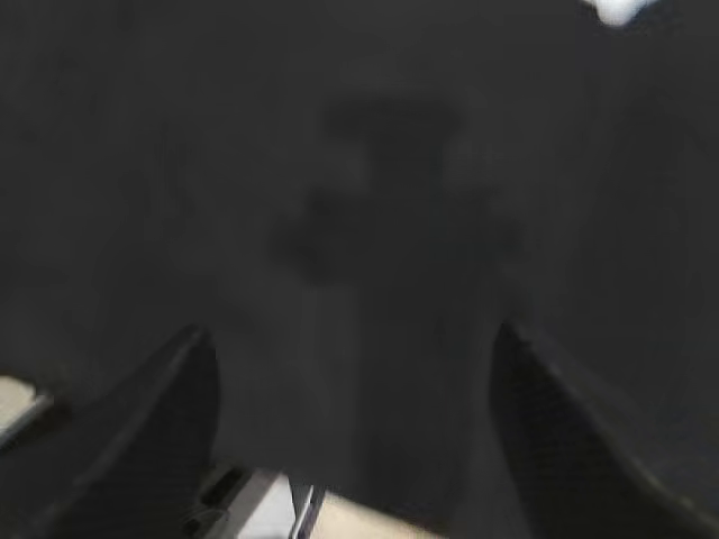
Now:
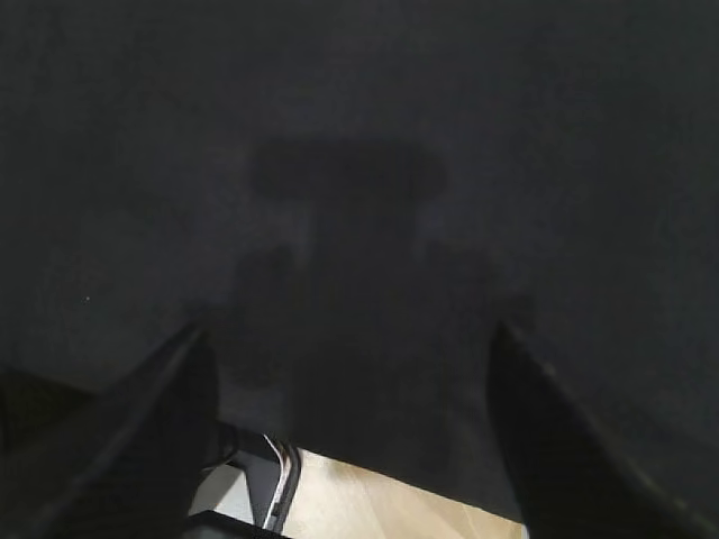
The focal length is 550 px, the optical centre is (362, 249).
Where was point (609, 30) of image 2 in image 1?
[596, 236]
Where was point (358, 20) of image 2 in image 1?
[411, 224]
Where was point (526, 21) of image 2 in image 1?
[534, 227]
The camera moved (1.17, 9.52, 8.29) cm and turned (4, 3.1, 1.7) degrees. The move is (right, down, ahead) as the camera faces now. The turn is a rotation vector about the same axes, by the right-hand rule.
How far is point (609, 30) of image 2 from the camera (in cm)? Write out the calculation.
In image 1: (596, 236)
Lens distortion: small
Corrected for the turn = (596, 236) rotated by (-4, -3.1, -1.7) degrees = (562, 268)
Parallax in y = 268 - 30 = 238 px
Pixels from centre = 268 - 249 = 19 px
Depth = (focal length · move down - pixels from centre · move ahead) / parallax = (550 · 9.52 - 19 · 8.29) / 238 = (5236 - 157.51) / 238 = 5078.49 / 238 = 21.3 cm
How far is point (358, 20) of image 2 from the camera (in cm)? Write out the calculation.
In image 1: (411, 224)
Lens distortion: small
Corrected for the turn = (411, 224) rotated by (-4, -3.1, -1.7) degrees = (381, 261)
Parallax in y = 261 - 20 = 241 px
Pixels from centre = 261 - 249 = 12 px
Depth = (focal length · move down - pixels from centre · move ahead) / parallax = (550 · 9.52 - 12 · 8.29) / 241 = (5236 - 99.48) / 241 = 5136.52 / 241 = 21.3 cm
